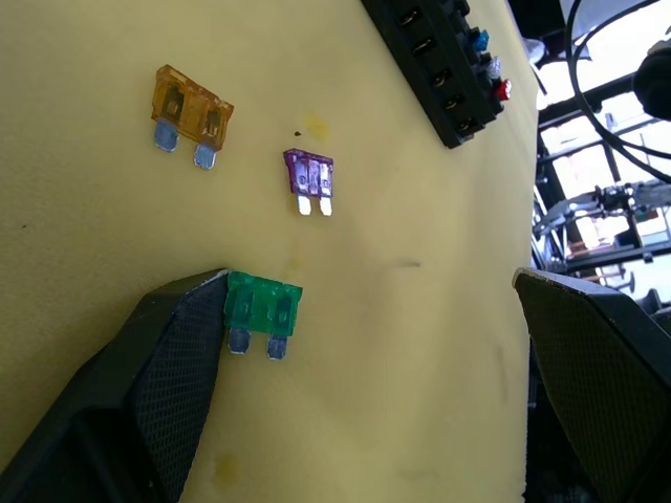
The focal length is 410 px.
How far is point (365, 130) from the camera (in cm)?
16.5
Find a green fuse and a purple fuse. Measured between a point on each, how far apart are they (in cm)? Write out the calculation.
Green fuse: pixel (262, 304), depth ≈ 9.8 cm
Purple fuse: pixel (310, 170), depth ≈ 12.6 cm
Offset across the image ≈ 3.8 cm
Depth offset = 12.6 - 9.8 = 2.8 cm
Total distance = √(offset across the image² + depth offset²) = √(3.8² + 2.8²) = 4.7 cm
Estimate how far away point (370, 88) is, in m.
0.18
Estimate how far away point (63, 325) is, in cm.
7.0
